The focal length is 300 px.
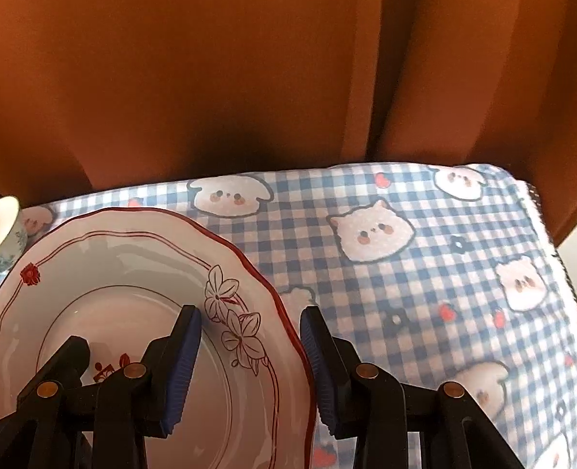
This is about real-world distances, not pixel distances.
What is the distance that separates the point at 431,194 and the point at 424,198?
0.047 feet

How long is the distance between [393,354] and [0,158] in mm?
577

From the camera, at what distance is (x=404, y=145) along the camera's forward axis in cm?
39.7

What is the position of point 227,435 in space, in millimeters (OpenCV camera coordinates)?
(-22, 83, 101)

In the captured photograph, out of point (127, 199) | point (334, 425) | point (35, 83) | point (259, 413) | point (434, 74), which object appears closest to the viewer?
point (334, 425)

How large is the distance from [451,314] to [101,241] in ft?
1.081

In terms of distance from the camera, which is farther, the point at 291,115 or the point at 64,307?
the point at 291,115

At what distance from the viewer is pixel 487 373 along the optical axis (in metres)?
0.245

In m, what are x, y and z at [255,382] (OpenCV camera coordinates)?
(-0.011, 0.054, 0.099)

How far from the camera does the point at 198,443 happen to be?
0.101m

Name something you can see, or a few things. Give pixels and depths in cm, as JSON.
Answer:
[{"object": "desk", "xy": [421, 295], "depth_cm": 30.2}]

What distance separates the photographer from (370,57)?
272mm

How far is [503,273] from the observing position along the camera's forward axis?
1.042 feet

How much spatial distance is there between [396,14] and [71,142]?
0.428 m

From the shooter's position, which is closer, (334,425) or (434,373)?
(334,425)

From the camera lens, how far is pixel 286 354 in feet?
0.312

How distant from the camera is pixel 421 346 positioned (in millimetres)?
268

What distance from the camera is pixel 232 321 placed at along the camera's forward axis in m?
0.108
